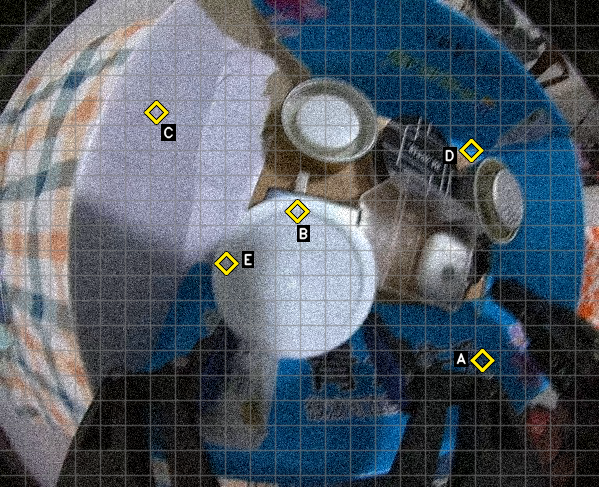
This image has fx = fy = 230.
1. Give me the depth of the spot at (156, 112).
It's 6.5 cm away.
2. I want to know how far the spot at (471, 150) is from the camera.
Roughly 16.6 cm from the viewpoint.
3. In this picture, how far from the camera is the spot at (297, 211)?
It's about 8.6 cm away.
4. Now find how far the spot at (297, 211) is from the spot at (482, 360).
16.1 cm
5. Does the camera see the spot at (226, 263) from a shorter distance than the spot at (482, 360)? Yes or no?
Yes
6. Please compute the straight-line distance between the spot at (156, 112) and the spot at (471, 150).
My estimate is 25.5 cm.
